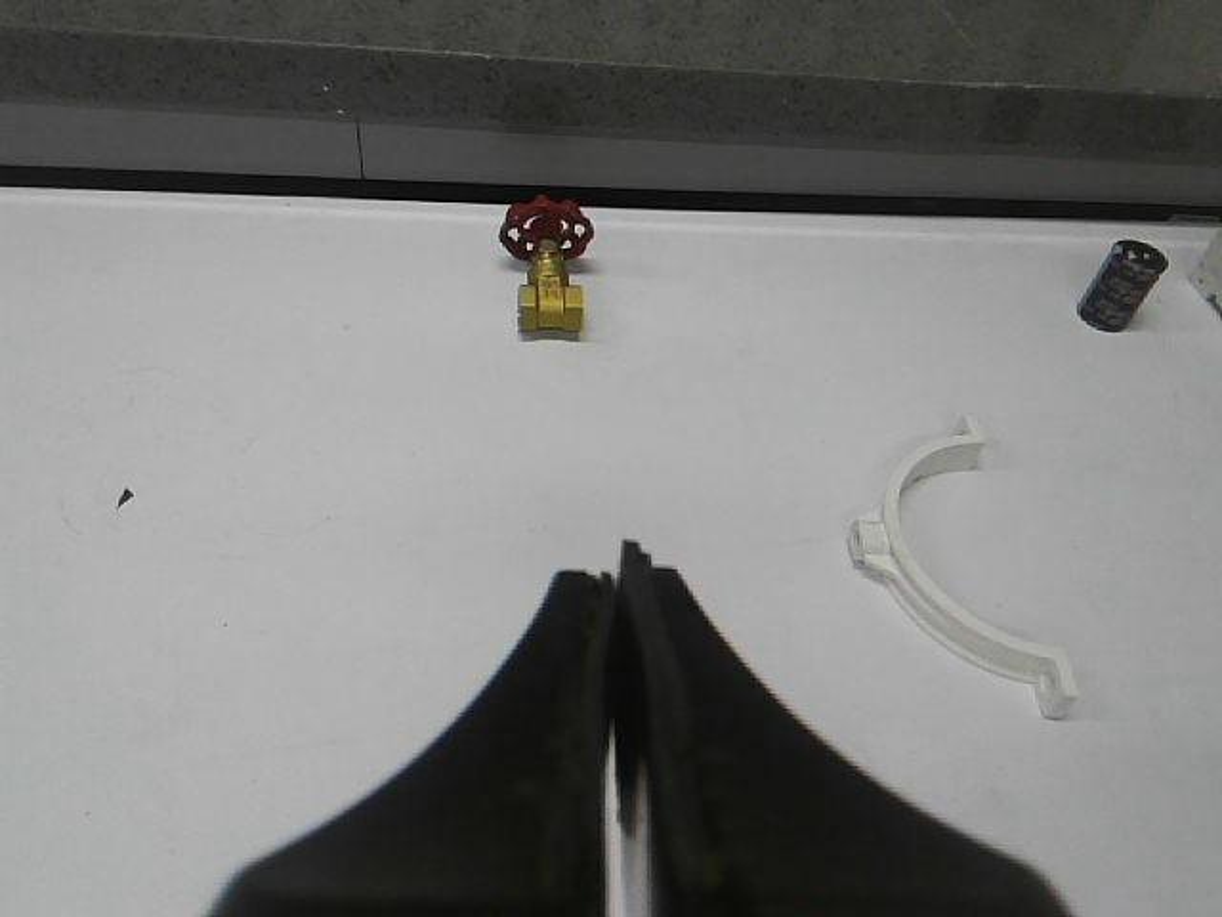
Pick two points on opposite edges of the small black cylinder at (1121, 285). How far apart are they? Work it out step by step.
True size ≈ 2.8 cm
Opposite edges: (1100, 271), (1143, 300)
Apparent size = √((1143 − 1100)² + (300 − 271)²) = 52 px
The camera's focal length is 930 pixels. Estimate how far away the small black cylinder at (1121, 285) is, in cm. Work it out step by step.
Distance from the camera = focal length × true size ÷ apparent size = 930 × 2.8 ÷ 52 = 50.1 cm
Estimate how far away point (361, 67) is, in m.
0.51
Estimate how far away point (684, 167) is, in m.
0.58
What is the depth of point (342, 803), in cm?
32.6
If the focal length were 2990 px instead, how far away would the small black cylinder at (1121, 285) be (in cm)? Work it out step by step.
Distance from the camera = focal length × true size ÷ apparent size = 2990 × 2.8 ÷ 52 = 161.0 cm
